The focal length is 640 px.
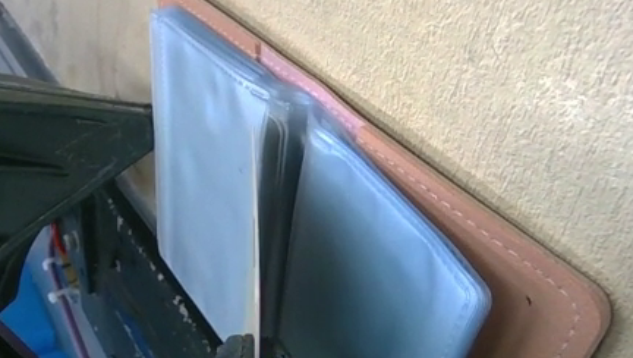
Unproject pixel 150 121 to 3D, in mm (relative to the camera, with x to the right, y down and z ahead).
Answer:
(-56, -19, 214)

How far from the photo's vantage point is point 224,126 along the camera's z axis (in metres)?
0.166

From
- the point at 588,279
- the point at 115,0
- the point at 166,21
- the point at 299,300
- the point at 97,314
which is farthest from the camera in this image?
the point at 97,314

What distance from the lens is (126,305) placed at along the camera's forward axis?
0.332m

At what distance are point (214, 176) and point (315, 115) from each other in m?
0.046

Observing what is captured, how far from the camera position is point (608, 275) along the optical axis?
96mm

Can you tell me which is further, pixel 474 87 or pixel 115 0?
pixel 115 0

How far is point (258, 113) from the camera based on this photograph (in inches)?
5.88

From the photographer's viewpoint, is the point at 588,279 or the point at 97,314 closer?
the point at 588,279

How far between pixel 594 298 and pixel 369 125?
5.6 centimetres

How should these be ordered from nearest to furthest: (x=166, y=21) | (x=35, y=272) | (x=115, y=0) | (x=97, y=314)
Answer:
(x=166, y=21) < (x=115, y=0) < (x=97, y=314) < (x=35, y=272)

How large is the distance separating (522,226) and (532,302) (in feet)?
0.041

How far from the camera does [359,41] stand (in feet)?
0.439

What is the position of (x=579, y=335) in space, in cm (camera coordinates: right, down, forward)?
(4.0, 2.4, 9.9)

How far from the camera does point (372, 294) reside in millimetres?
129

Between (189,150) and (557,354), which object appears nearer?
(557,354)

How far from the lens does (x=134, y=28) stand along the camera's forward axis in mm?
245

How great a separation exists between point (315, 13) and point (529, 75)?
5.8 centimetres

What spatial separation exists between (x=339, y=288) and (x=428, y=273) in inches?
1.18

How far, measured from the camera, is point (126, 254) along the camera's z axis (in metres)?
0.311

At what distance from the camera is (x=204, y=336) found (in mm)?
244

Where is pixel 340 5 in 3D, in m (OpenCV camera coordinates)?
(0.005, -0.036, 0.137)

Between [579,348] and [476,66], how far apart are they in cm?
4.8
